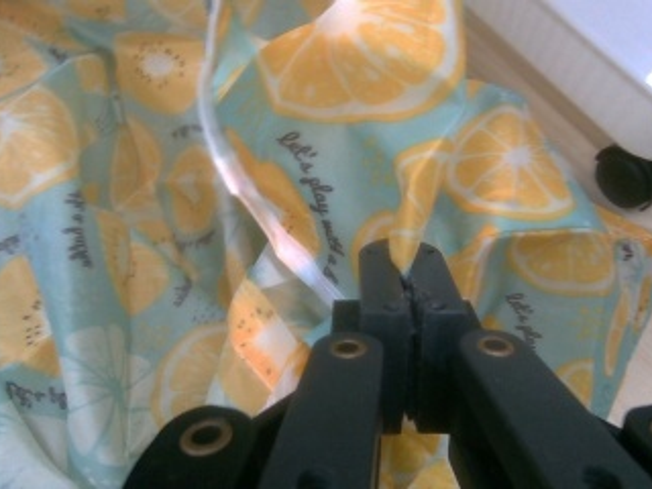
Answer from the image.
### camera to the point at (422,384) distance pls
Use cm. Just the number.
7.8

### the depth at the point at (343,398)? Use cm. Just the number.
6.0

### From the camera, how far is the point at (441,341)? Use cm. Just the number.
7.7

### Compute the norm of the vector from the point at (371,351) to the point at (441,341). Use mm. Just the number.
15

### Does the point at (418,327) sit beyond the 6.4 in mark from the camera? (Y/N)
N

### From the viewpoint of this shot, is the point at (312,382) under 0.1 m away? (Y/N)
Y

